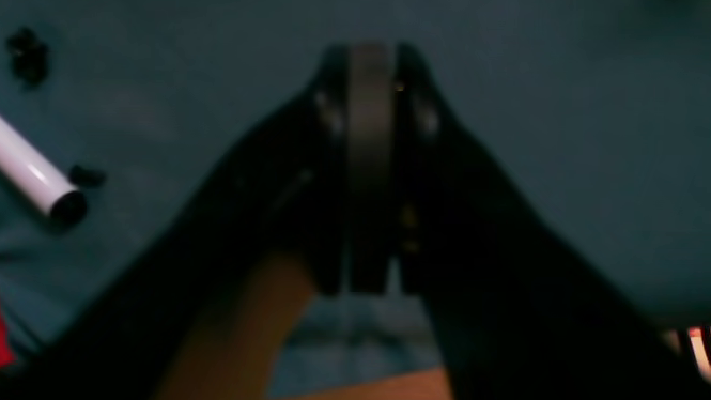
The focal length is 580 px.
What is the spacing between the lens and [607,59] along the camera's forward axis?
0.557 ft

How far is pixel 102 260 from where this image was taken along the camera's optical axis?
0.894 ft

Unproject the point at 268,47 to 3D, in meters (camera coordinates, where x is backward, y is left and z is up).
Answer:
(-0.217, 0.033, 0.058)

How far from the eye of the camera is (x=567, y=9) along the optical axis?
0.562 feet

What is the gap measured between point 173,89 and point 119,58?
3.2 centimetres

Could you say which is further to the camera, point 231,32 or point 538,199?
point 231,32

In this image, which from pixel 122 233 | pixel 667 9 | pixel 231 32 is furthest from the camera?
pixel 122 233

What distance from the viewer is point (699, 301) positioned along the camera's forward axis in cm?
17.3

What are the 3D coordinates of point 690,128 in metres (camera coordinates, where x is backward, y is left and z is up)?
(-0.164, -0.097, 0.021)

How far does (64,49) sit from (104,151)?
0.166 ft

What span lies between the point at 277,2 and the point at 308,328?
125mm

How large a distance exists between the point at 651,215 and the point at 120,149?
21.1 cm

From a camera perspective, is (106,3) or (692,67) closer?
(692,67)

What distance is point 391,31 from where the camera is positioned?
19.6 cm

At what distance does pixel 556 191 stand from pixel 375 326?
83 mm

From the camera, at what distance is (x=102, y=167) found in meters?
0.262

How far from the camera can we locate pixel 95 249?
272mm

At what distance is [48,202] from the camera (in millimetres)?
255

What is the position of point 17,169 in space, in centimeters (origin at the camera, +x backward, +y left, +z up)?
(-26.1, 15.0, 1.4)

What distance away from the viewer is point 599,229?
18.0 cm

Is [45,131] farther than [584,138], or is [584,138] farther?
[45,131]

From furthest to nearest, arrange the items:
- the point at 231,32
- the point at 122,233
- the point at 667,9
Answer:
the point at 122,233, the point at 231,32, the point at 667,9

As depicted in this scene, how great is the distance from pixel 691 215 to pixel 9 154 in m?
0.273
